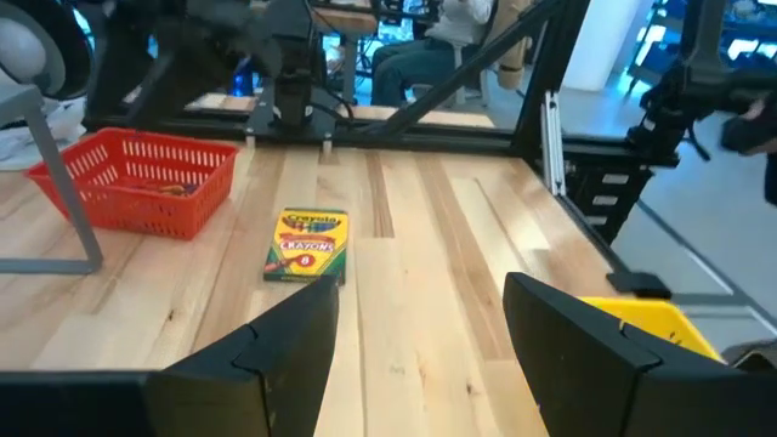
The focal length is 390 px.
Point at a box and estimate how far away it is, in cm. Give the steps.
Location: (306, 255)
Edges: (272, 243), (345, 247)
Size in pixels = sqrt((345 - 272)^2 + (247 - 243)^2) = 73 px
True size: about 6.9 cm
Distance from the camera = focal length * true size / size in pixels = 390 * 6.9 / 73 = 36.9 cm
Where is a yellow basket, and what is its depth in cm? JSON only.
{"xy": [653, 316], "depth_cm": 29.6}
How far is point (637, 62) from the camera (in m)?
4.01
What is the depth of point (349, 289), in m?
0.35
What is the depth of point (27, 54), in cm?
39.7
